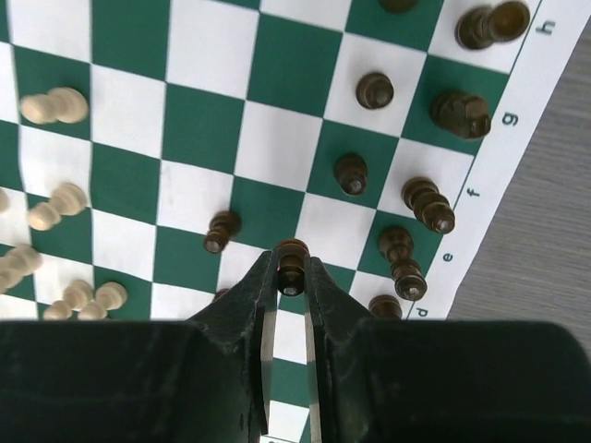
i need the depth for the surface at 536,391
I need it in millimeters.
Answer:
approximately 30 mm
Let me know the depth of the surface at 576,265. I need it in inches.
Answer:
approximately 7.4 in
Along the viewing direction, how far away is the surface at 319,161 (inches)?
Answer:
approximately 6.9 in
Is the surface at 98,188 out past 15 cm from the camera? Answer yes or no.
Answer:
yes
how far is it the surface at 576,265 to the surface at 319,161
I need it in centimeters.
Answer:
approximately 14.7 cm
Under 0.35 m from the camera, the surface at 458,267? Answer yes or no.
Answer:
yes
